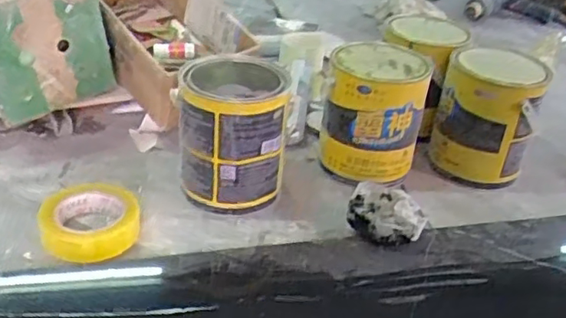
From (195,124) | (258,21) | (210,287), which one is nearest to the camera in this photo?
(210,287)

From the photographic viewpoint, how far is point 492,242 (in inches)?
30.94

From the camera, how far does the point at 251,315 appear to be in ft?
2.14

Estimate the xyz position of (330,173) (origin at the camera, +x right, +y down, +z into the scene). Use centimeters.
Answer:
(6.9, 2.1, 89.7)

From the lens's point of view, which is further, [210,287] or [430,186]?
[430,186]

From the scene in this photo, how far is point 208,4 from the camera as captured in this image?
3.409 feet

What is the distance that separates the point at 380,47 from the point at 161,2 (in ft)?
1.25

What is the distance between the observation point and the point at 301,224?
808 millimetres

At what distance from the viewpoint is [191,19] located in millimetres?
1064

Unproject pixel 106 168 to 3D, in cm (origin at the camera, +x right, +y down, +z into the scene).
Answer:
(-24.9, 1.3, 86.4)

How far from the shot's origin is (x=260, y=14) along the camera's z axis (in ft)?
4.95

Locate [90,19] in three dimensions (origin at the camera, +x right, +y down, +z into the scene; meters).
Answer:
(-0.254, -0.184, 0.809)

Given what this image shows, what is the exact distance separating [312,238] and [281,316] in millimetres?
144

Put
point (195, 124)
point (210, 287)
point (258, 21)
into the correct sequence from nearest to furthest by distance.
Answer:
point (210, 287)
point (195, 124)
point (258, 21)

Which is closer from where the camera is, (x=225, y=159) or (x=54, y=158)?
(x=225, y=159)

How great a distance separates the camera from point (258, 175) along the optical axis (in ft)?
2.59

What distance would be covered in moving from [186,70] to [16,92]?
0.740 ft

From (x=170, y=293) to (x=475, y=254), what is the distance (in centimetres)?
37.6

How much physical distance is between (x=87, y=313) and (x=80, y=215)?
176 mm

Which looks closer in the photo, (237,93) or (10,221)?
(10,221)

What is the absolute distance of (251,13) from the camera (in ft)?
4.99

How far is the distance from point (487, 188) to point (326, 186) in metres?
0.24

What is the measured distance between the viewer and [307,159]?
0.93 metres
